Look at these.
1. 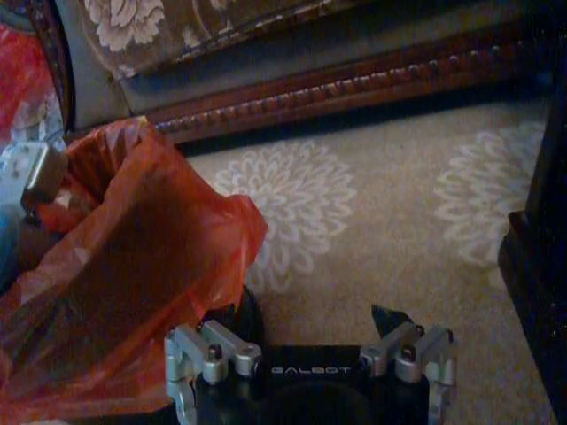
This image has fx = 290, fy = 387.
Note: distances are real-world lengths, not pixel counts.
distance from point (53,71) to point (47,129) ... 21.7cm.
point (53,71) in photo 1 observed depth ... 79.6cm.
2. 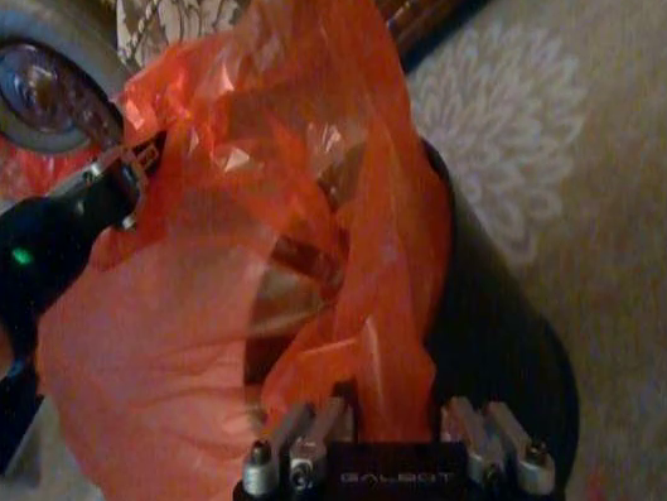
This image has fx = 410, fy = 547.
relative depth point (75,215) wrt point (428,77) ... -50.6cm.
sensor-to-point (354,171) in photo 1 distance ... 68.9cm.
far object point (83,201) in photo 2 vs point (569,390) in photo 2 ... Point (569,390) in photo 2.
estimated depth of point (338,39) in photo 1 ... 65.1cm.
